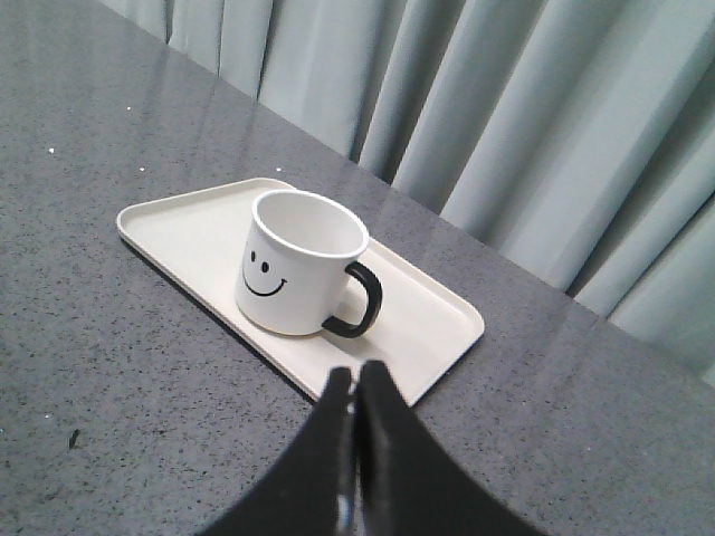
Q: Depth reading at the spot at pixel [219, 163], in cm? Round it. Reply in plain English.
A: Around 65 centimetres.
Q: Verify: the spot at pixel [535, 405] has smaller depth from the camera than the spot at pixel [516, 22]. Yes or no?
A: Yes.
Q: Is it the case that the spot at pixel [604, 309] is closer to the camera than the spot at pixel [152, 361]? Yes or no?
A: No.
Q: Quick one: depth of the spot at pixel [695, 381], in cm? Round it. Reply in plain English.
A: Roughly 59 centimetres from the viewpoint.
